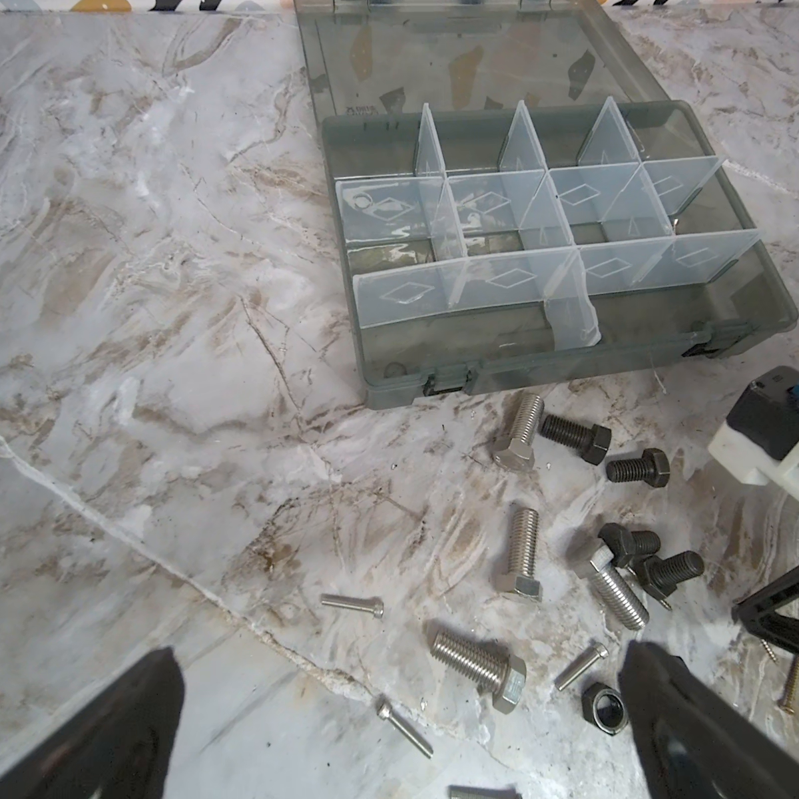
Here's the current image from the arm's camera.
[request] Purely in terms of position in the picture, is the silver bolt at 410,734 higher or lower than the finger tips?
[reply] The silver bolt at 410,734 is lower in the picture.
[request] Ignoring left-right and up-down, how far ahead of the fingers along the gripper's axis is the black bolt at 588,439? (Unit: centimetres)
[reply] The black bolt at 588,439 is 19.4cm ahead.
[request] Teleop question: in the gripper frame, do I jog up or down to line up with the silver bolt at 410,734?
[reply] You'd move down.
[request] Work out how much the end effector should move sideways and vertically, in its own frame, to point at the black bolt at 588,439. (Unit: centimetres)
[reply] You'd move 12.2cm right and 5.4cm down.
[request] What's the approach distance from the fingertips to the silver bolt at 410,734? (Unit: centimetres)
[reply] It's 8.3cm.
